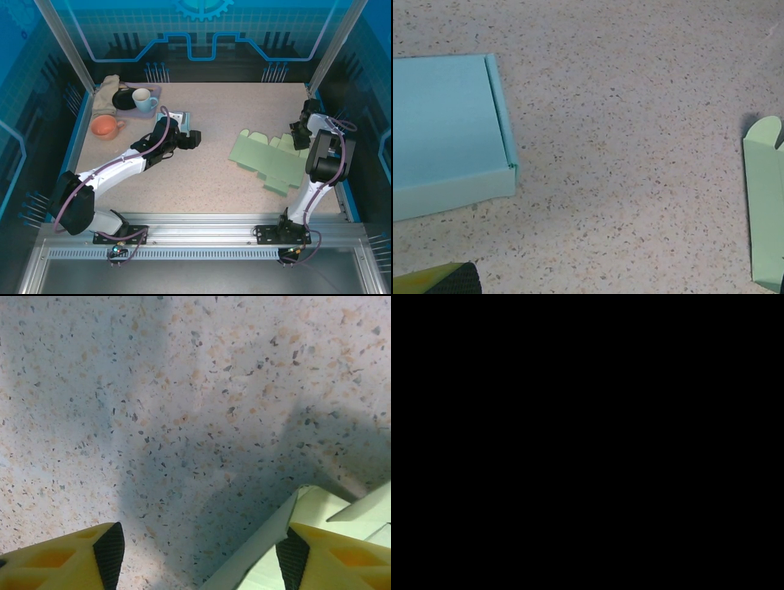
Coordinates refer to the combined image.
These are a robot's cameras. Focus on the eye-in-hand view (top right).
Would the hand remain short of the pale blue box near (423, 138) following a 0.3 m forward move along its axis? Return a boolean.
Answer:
False
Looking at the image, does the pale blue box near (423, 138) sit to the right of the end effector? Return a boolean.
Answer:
False
